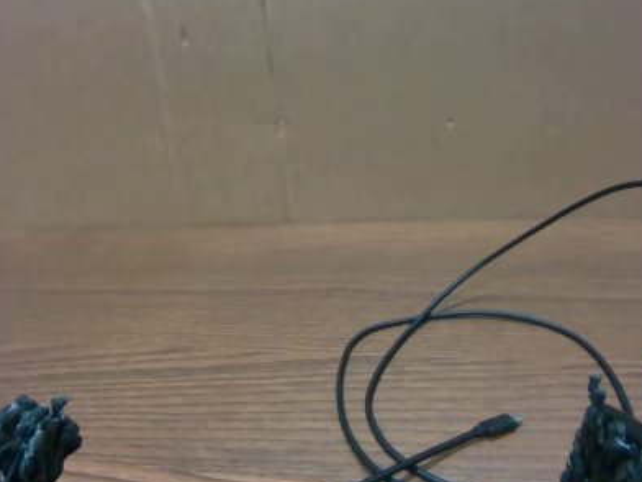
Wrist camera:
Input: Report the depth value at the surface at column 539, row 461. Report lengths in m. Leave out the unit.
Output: 0.308
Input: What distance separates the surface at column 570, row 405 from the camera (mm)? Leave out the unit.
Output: 344
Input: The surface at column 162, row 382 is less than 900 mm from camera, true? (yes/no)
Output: yes
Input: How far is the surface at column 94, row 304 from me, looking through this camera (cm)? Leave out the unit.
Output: 52.7
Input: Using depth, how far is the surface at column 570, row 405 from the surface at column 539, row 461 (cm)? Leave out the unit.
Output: 5.5
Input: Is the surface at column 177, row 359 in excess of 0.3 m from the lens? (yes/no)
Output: yes
